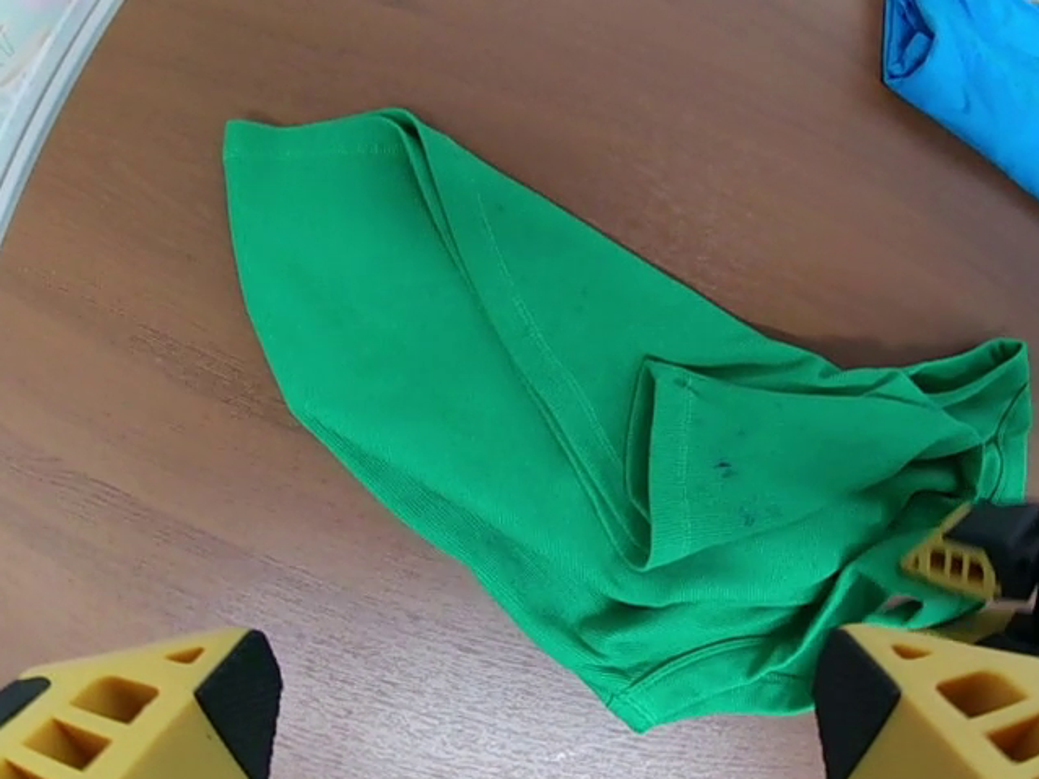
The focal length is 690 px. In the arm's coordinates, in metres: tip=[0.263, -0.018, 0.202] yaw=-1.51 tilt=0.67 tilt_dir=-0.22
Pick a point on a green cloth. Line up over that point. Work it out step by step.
Green cloth: at (680, 496)
Where the gripper would land: (464, 519)
Error right in the picture ≈ 0.094 m
Error up in the picture ≈ 0.008 m
Picture right, in the arm's axes = (cos(yaw), sin(yaw)) = (cos(-1.51), sin(-1.51)) = (0.061, -0.998)
Picture up, in the arm's axes = (-sin(yaw), cos(yaw)) = (0.998, 0.061)
Move = error right · picture right + error up · picture up = 0.094 · (0.061, -0.998) + 0.008 · (0.998, 0.061) = (0.014, -0.093) m
New position = tip + move = (0.263, -0.018) + (0.014, -0.093) = (0.277, -0.111) m
Distance to move = √(0.014² + (-0.093)²) = 0.094 m
Lined up before the move (within 0.02 m)? 0.094 ≥ 0.02, so no
